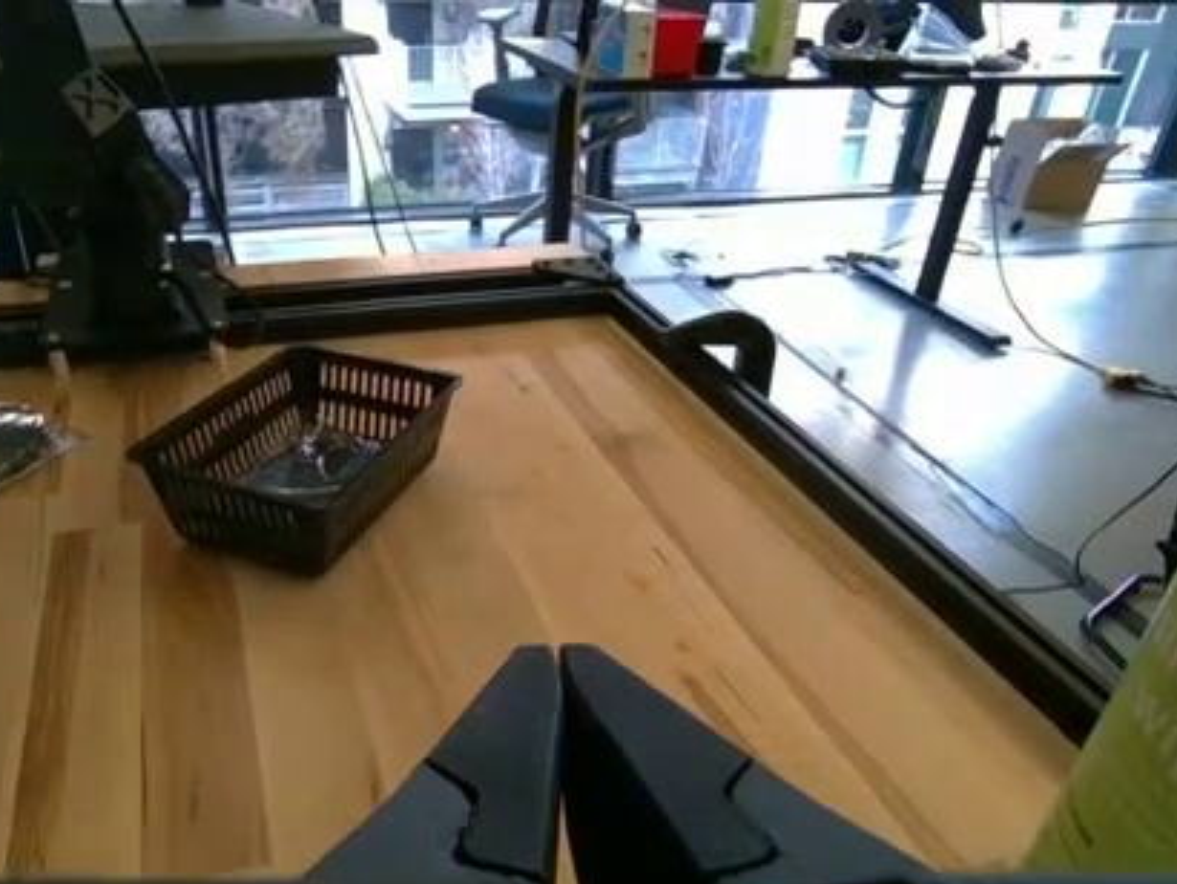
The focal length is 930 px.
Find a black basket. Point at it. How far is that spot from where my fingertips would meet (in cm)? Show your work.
Where the fingertips would meet: pixel (571, 676), depth ≈ 10.9 cm
Black basket: pixel (377, 400), depth ≈ 54.7 cm
Forward = object depth − fingertip depth = 54.7 − 10.9 = 43.8 cm
Right of the fingertips ≈ -7.1 cm
Down from the fingertips ≈ -8.7 cm
Total distance = √(forward² + right² + down²) = √(43.8² + (-7.1)² + (-8.7)²) = 45.2 cm
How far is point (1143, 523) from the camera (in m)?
2.046
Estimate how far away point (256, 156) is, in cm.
336.8
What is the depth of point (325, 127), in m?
3.375
